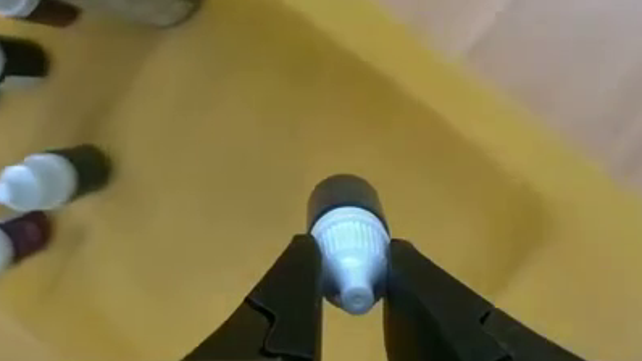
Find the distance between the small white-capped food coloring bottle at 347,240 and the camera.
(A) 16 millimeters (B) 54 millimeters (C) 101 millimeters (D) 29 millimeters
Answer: (C)
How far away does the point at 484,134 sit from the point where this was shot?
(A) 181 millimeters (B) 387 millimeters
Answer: (A)
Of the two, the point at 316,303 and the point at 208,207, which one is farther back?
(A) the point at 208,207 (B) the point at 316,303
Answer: (A)
